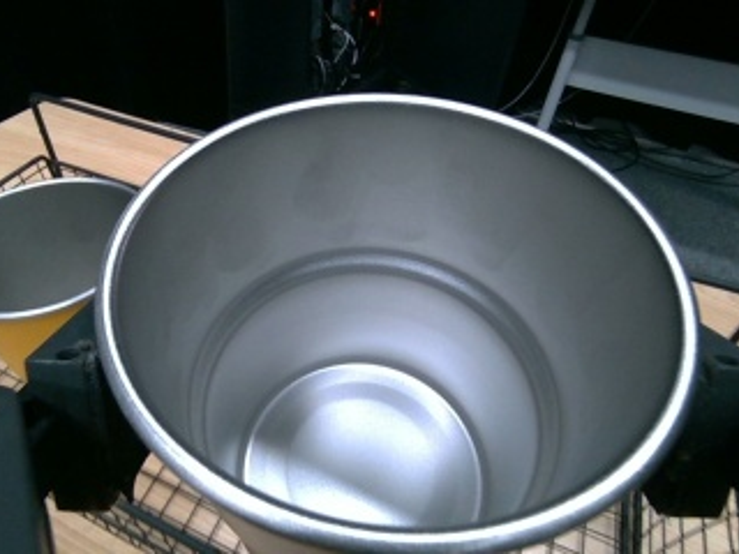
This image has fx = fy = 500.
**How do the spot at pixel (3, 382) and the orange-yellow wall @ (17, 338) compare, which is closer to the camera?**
the orange-yellow wall @ (17, 338)

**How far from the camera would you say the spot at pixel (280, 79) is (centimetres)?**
132cm

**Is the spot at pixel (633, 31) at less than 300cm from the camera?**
yes

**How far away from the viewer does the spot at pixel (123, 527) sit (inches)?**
8in

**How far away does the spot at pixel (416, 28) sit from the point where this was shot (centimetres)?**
169cm

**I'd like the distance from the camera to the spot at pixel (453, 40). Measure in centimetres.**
155cm

